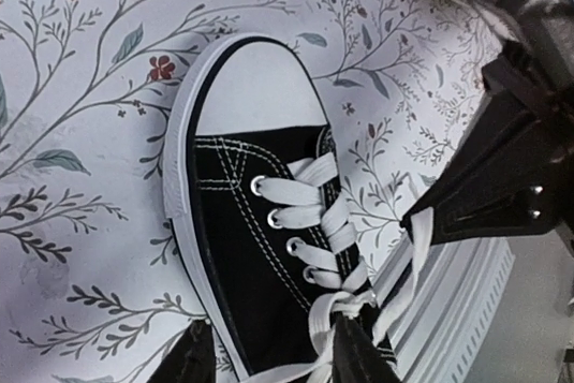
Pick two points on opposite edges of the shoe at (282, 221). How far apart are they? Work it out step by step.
Actual span: about 7.8 cm
Edges: (181, 256), (343, 201)
Apparent span = sqrt((343 - 181)^2 + (256 - 201)^2) = 171 px
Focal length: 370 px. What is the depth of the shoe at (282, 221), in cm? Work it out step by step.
Depth = focal length * actual span / apparent span = 370 * 7.8 / 171 = 16.9 cm
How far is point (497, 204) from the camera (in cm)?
15.9
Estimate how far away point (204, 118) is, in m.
0.157
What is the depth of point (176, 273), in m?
0.166
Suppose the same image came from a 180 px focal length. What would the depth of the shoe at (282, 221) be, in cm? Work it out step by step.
Depth = focal length * actual span / apparent span = 180 * 7.8 / 171 = 8.2 cm
